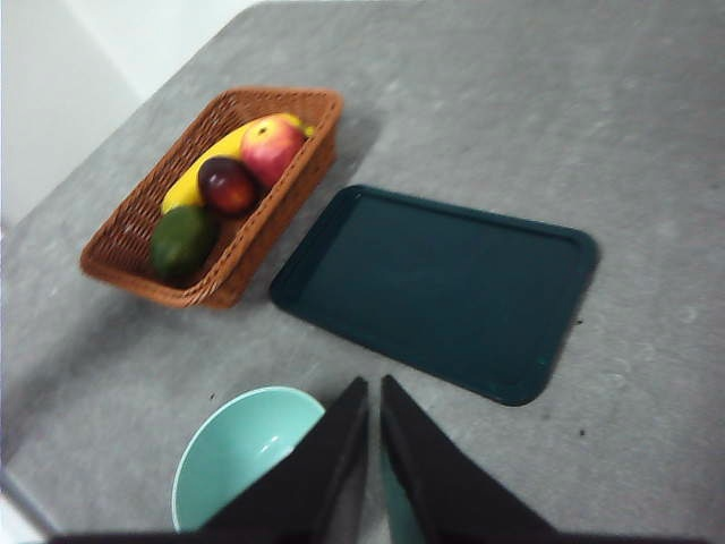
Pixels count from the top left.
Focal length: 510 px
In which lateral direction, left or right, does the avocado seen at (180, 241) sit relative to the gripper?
left

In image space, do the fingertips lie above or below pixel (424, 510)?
above

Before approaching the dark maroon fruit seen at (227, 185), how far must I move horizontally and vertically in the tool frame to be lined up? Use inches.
left by 5.8 and down by 1.4

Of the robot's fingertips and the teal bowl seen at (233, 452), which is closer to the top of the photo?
the robot's fingertips

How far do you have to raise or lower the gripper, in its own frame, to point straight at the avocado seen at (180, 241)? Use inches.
down by 3.3

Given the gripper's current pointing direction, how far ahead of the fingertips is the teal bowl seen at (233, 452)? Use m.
0.206

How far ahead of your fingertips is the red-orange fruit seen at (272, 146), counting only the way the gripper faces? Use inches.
17.0

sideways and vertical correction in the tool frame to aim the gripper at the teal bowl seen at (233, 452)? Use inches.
left by 4.1 and down by 7.7

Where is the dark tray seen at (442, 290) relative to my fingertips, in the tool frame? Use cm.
right by 6.1, down by 10.3 and forward by 29.8

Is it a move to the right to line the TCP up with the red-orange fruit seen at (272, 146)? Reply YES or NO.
NO

